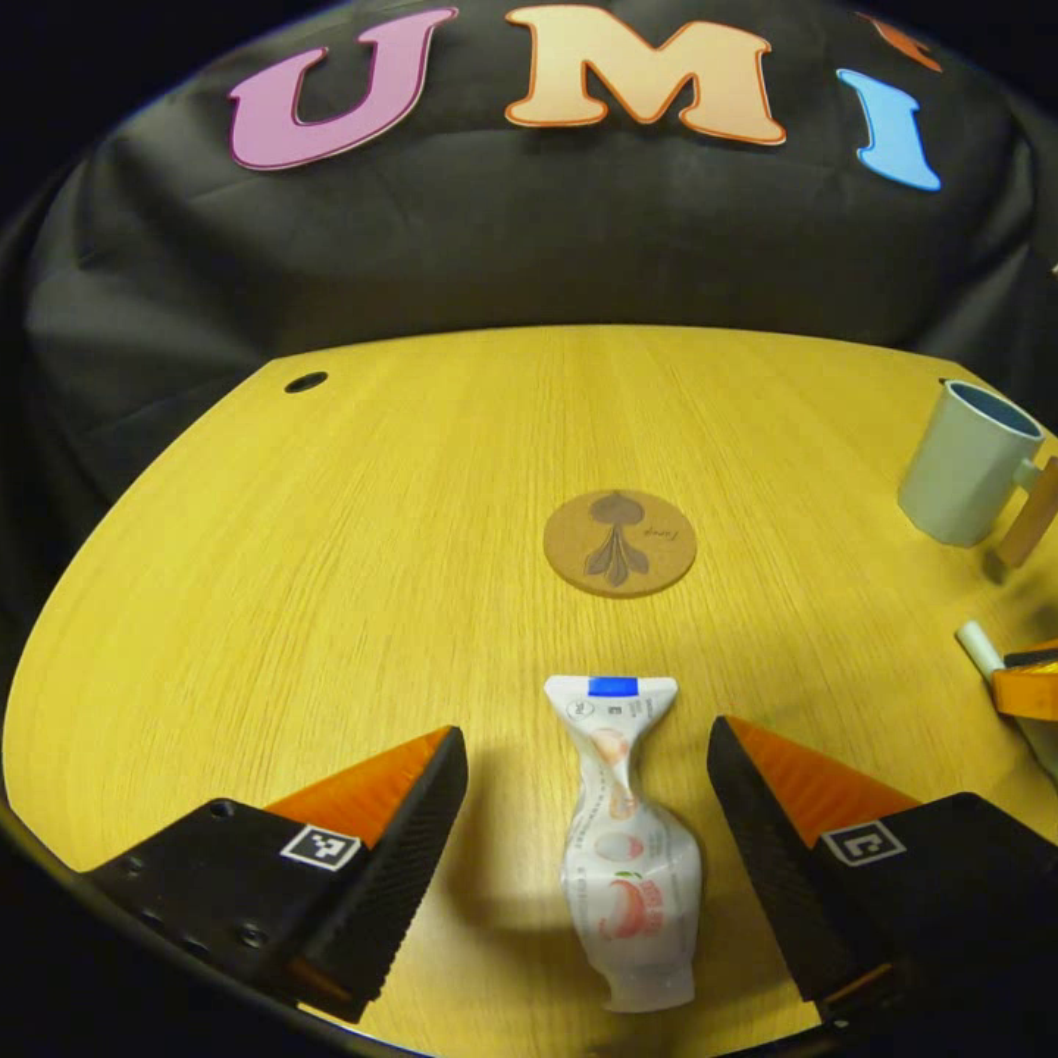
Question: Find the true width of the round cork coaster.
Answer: about 8.2cm

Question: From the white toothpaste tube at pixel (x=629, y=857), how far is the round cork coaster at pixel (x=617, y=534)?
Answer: about 18.4cm

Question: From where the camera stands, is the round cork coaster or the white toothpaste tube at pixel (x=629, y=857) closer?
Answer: the white toothpaste tube

